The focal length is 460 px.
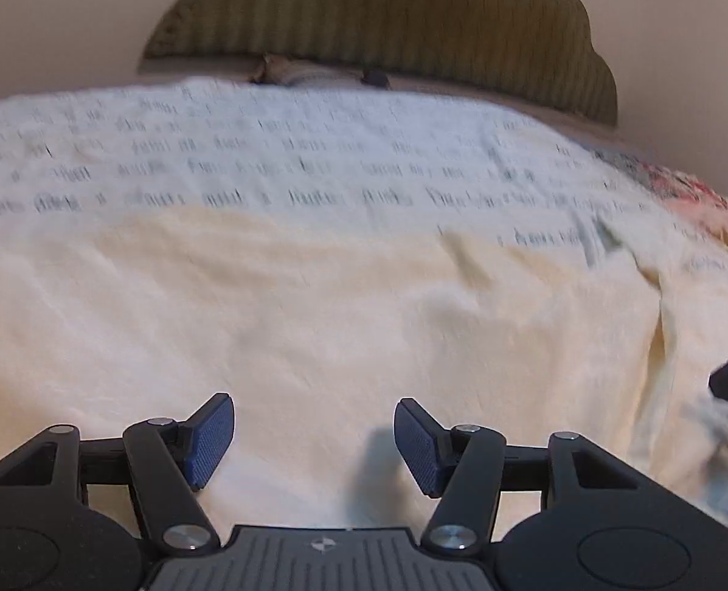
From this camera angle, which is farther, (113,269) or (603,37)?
(603,37)

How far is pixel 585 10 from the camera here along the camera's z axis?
159.7 cm

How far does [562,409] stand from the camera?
20.0 cm

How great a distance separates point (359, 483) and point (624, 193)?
61.6 centimetres

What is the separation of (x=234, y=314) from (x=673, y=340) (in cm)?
27.6

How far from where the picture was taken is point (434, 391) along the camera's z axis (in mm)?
193

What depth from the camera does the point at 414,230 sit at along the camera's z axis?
1.079 ft

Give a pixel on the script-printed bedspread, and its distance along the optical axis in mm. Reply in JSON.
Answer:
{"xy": [266, 159], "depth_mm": 395}

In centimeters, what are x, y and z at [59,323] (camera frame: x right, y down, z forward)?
(-13.2, 1.2, 16.7)

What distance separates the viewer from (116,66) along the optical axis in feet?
3.705

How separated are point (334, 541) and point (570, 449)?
0.059m

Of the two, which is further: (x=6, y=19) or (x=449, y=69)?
(x=449, y=69)

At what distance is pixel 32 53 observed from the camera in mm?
980

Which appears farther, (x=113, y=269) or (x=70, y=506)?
(x=113, y=269)

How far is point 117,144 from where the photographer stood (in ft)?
1.232

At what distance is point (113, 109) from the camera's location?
47.2 cm

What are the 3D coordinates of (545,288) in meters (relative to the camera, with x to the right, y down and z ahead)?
(0.109, -0.004, 0.257)

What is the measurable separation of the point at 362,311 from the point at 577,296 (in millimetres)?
138
